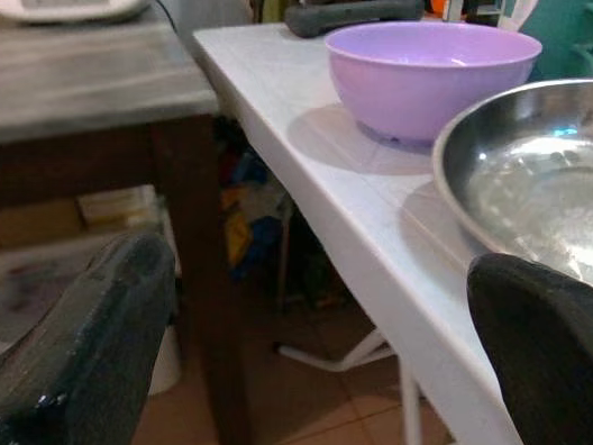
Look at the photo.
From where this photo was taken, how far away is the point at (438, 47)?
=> That's 0.369 metres.
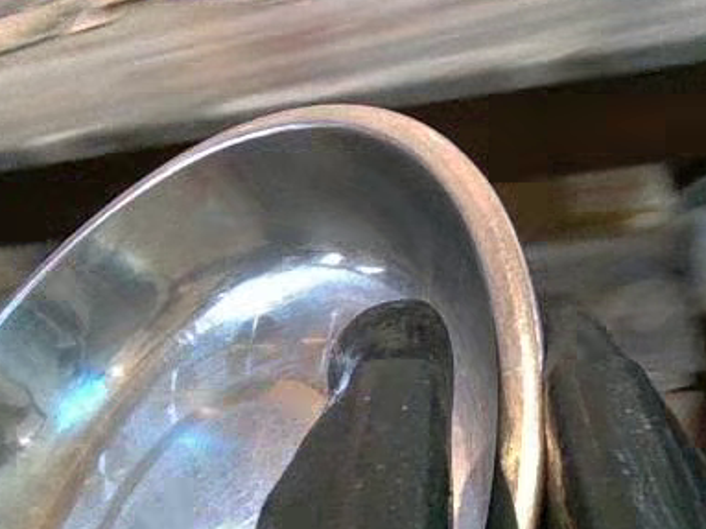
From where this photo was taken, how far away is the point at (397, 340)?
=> That's 0.087 metres.
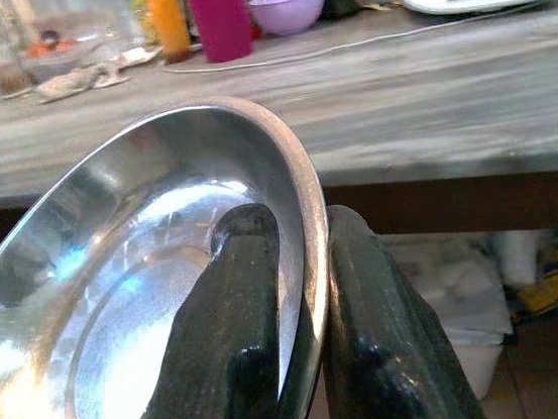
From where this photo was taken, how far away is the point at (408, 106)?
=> That's 0.340 metres.
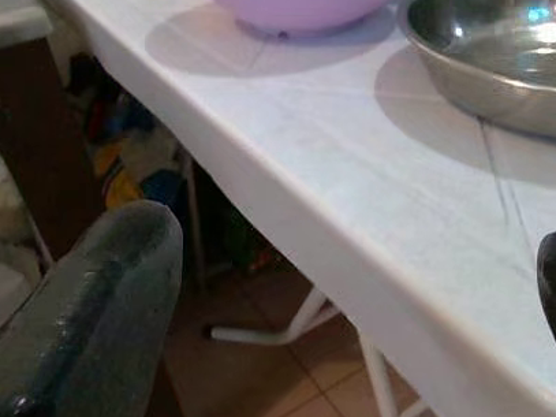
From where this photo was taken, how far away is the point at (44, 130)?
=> That's 0.451 metres.
